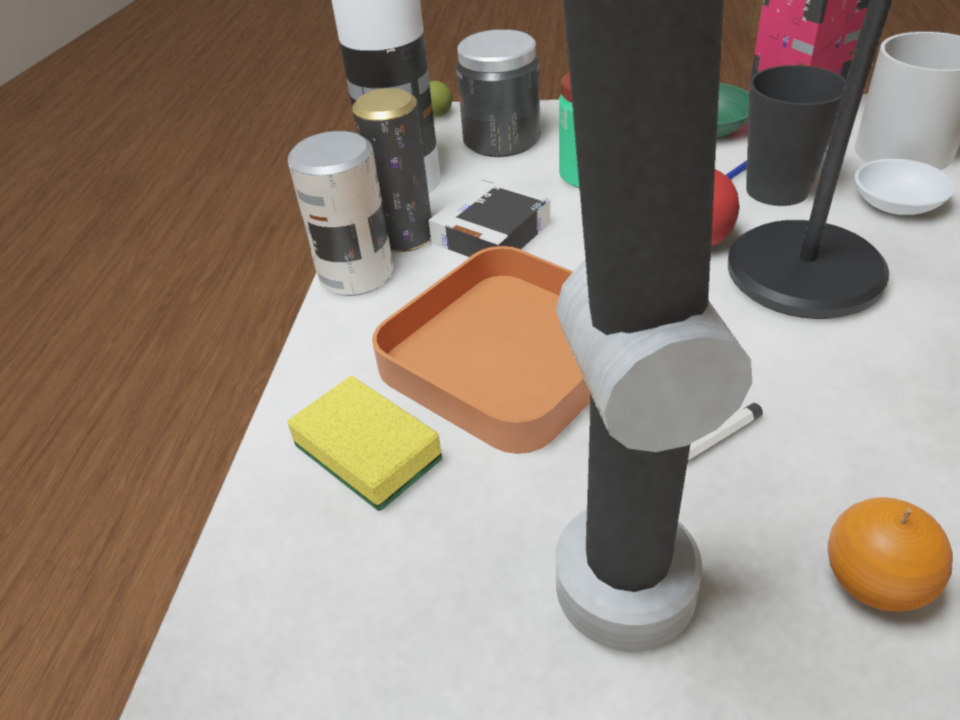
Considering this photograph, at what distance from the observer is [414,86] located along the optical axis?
719 millimetres

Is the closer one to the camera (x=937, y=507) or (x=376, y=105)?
(x=937, y=507)

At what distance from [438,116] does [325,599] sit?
61.4 centimetres

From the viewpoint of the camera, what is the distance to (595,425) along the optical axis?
35.0cm

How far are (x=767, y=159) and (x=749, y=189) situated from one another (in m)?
0.044

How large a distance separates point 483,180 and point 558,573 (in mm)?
434

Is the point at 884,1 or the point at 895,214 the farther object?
the point at 895,214

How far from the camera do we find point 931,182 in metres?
0.720

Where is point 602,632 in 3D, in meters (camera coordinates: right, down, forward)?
(0.064, 0.143, 0.416)

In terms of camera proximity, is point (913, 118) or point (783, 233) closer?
point (783, 233)

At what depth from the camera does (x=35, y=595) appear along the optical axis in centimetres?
128.2

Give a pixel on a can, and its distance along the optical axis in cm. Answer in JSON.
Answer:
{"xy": [342, 211], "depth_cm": 61.8}

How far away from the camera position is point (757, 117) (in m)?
0.688

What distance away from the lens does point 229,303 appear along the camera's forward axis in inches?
72.01

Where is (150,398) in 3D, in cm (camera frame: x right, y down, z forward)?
(-66.8, 7.8, 161.0)

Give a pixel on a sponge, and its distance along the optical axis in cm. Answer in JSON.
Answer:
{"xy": [366, 441], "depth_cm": 51.6}

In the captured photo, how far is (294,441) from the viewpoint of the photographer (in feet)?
1.801

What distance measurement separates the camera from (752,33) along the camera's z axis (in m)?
2.734

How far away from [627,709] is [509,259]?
0.374 m
